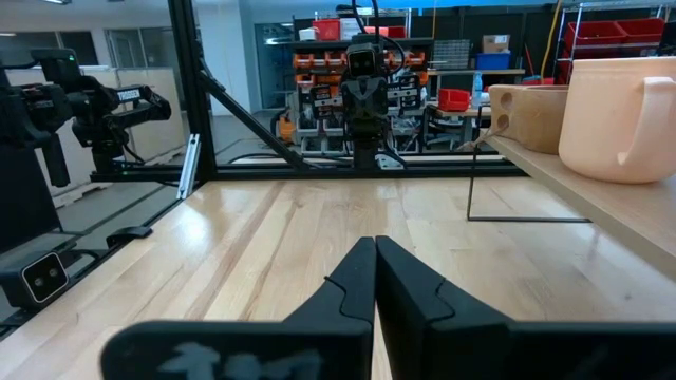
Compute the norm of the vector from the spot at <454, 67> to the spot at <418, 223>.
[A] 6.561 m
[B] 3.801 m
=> [B]
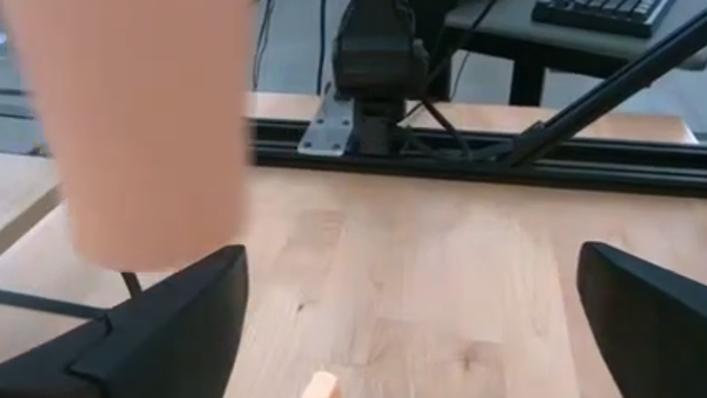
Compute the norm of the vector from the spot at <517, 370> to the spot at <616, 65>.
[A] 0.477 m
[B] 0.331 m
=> [A]
